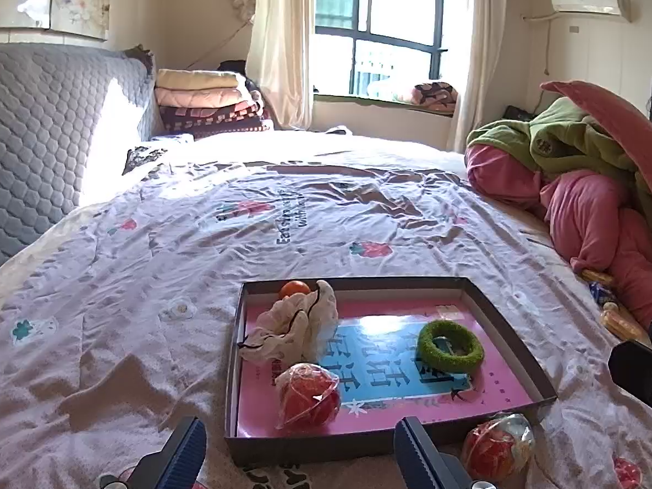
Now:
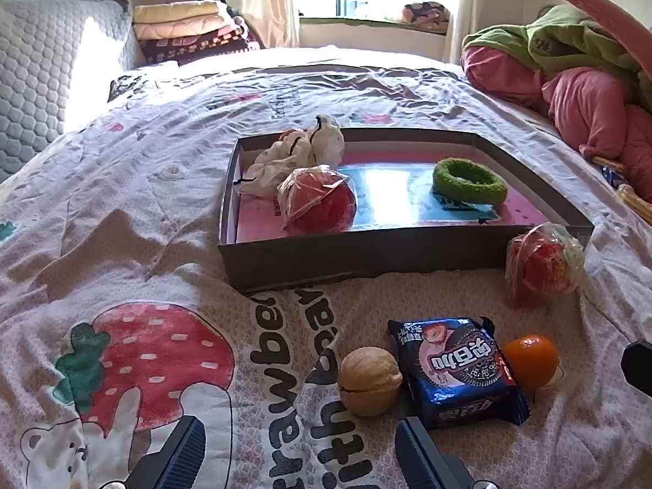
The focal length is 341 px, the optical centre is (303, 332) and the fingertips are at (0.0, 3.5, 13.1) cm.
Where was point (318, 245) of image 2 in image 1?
[304, 441]
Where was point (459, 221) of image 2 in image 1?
[432, 400]
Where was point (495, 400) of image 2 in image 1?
out of view
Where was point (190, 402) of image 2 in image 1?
out of view
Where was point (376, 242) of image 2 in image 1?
[353, 440]
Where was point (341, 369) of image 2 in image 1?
out of view
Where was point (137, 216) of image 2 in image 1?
[150, 364]
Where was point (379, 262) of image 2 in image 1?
[354, 452]
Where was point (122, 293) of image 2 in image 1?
[141, 449]
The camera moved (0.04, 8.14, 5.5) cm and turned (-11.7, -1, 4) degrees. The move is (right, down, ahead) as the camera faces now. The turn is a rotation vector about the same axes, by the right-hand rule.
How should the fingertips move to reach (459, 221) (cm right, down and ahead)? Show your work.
In image 1: (432, 400)
Lens distortion: too large to triangulate
Depth by eye ≈ 25.2 cm
Right of the camera ≈ 13.0 cm
Down from the camera ≈ -9.3 cm
Offset = (right, down, depth) − fingertips = (13.0, -9.3, 25.2) − (0.0, 3.5, 13.1) = (13.0, -12.8, 12.1) cm
Between the fingers? no
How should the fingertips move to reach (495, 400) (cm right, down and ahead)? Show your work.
In image 1: out of view, so can't triangulate
Depth by eye ≈ 14.2 cm
Right of the camera ≈ 9.2 cm
Down from the camera ≈ 3.2 cm
Offset = (right, down, depth) − fingertips = (9.2, 3.2, 14.2) − (0.0, 3.5, 13.1) = (9.2, -0.3, 1.1) cm
Between the fingers? no
